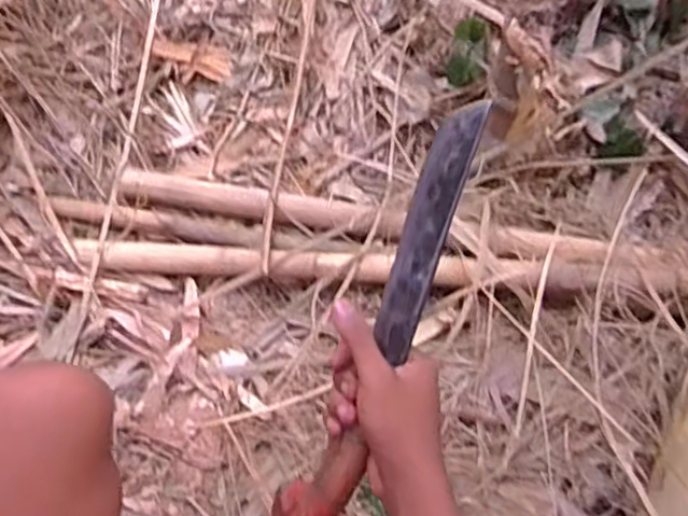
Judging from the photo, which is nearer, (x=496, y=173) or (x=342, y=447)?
(x=342, y=447)

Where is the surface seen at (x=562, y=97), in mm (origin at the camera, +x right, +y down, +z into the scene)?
(357, -265, 1096)

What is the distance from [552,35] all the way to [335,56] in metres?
0.41

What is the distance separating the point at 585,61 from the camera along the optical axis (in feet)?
3.81

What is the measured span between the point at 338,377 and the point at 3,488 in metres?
0.24

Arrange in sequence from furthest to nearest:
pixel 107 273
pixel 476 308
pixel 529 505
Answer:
pixel 107 273, pixel 476 308, pixel 529 505

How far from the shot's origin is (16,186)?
1042mm

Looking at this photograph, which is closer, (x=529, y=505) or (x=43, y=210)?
(x=529, y=505)

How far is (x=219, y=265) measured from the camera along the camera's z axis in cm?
97.8

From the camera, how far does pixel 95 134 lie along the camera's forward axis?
114.2cm

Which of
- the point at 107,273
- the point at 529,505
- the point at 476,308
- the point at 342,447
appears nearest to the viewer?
the point at 342,447

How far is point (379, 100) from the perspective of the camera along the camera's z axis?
1.26 meters

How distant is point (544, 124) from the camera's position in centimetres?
107.2

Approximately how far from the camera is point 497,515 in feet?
2.46

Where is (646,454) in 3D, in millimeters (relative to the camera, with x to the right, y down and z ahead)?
(348, 225, 812)

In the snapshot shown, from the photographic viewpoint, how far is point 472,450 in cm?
84.8

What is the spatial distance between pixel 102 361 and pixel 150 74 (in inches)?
23.83

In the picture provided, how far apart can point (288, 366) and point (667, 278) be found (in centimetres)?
53.4

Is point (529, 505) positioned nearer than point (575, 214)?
Yes

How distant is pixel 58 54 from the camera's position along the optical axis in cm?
117.8

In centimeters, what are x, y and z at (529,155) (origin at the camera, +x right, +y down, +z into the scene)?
(29.6, -16.6, 107.7)

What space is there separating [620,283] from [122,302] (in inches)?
27.68

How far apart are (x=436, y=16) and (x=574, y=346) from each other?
805 mm
